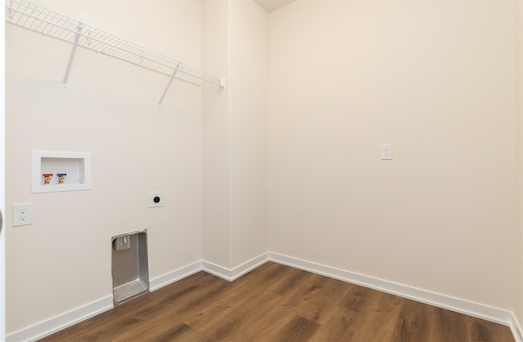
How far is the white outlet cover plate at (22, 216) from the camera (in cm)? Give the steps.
Edge pixels: (22, 203), (22, 225)
Physical size ≈ 12.8 cm
Apparent size = 225 - 203 = 22 px
Focal length ≈ 250 px
Distance from the camera = focal length * physical size / apparent size = 250 * 12.8 / 22 = 145.5 cm
